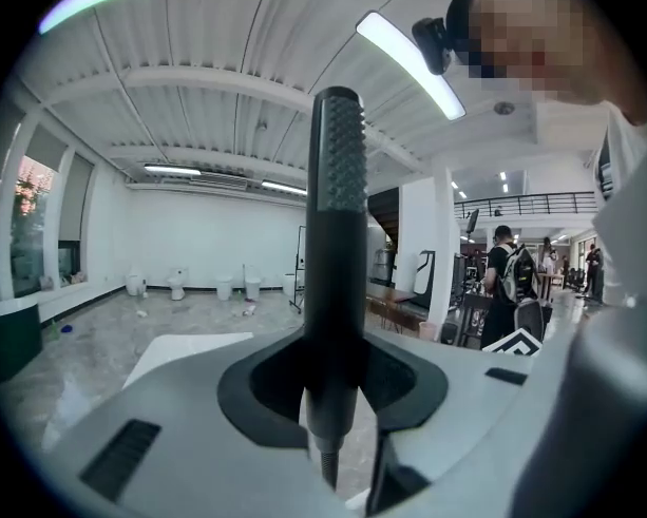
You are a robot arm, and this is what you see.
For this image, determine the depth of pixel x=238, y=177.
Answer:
About 287 cm
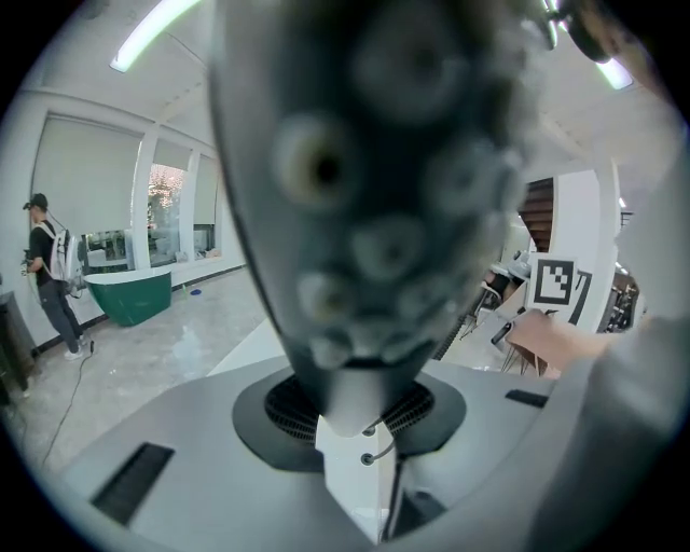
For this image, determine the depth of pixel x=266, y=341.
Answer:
About 98 cm
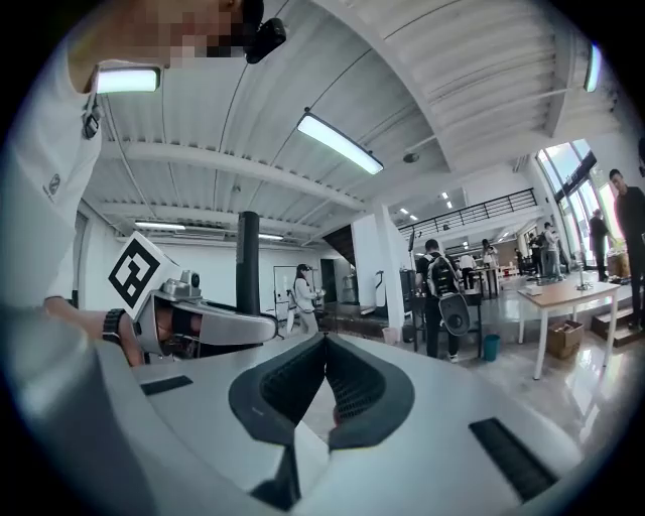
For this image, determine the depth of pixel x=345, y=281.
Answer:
About 496 cm
